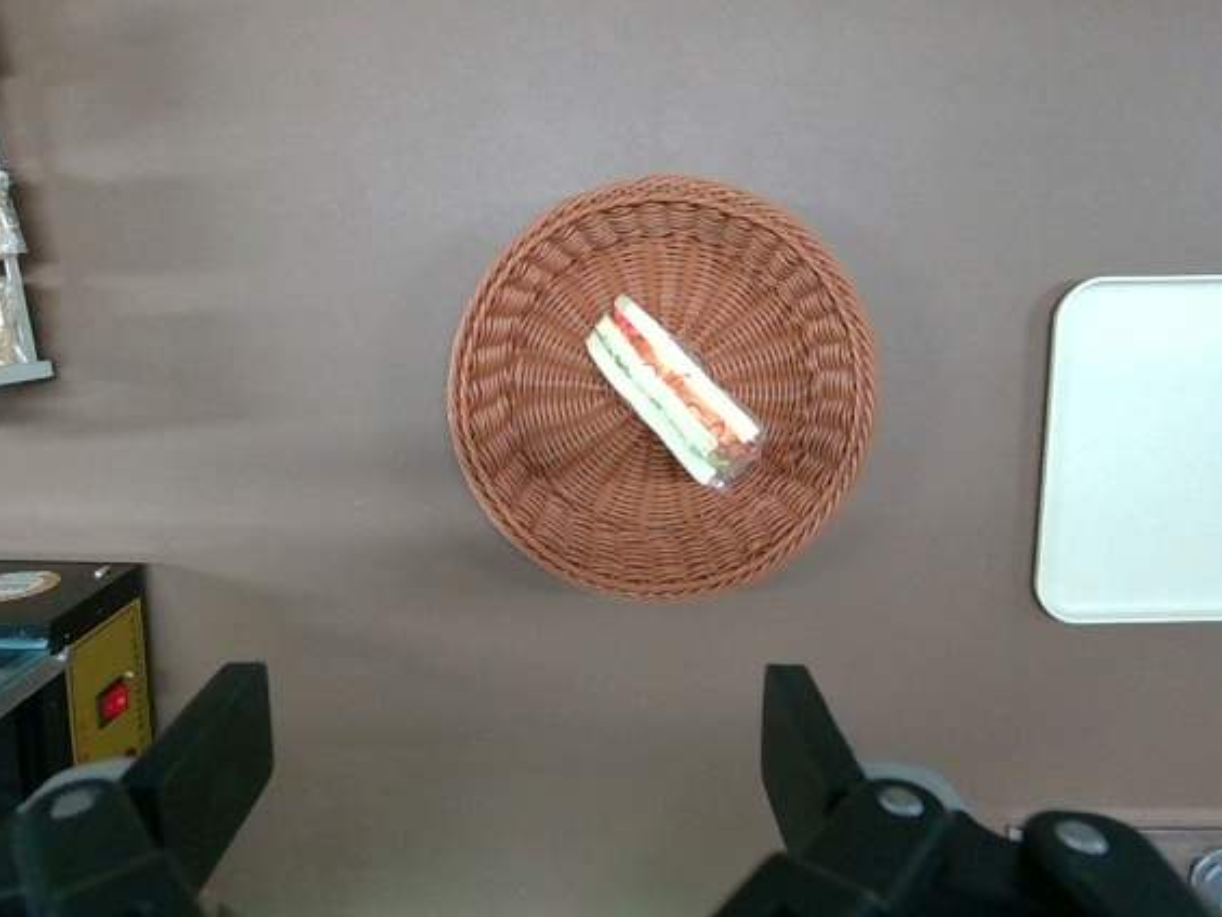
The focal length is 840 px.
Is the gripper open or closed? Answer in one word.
Open
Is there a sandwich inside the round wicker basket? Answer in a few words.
Yes, there is one.
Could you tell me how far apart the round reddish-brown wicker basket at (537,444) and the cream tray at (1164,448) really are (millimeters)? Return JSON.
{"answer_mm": 473}
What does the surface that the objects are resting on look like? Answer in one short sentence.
It is a plain, smooth, grey-brown surface.
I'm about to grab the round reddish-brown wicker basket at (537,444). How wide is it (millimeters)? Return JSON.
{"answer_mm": 292}
